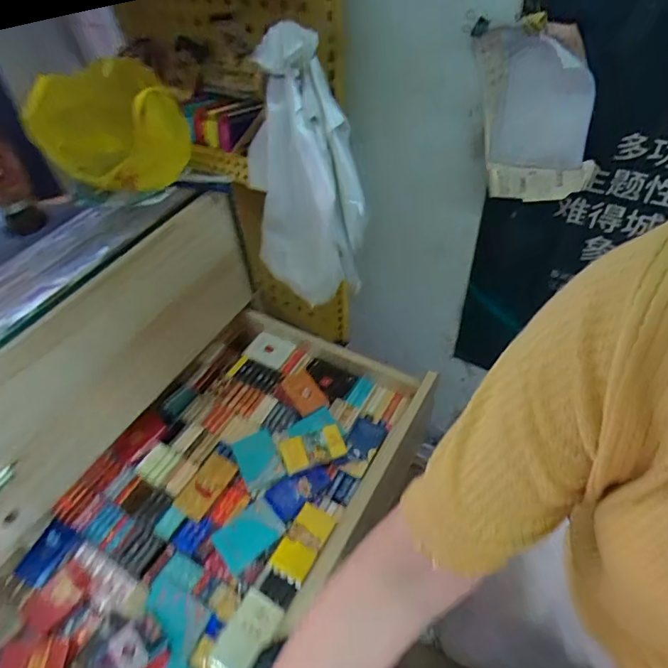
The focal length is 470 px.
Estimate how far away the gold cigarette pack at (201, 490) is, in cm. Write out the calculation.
Endpoints: (229, 459), (184, 514)
Physical size ≈ 11.5 cm
Apparent size = √((229 - 184)² + (514 - 459)²) = 71 px
Distance from the camera = focal length · physical size / apparent size = 470 · 11.5 / 71 = 76.1 cm
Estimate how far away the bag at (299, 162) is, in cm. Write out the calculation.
Endpoints: (279, 21), (324, 302)
Physical size ≈ 40.1 cm
Apparent size = √((324 - 279)² + (302 - 21)²) = 285 px
Distance from the camera = focal length · physical size / apparent size = 470 · 40.1 / 285 = 66.1 cm
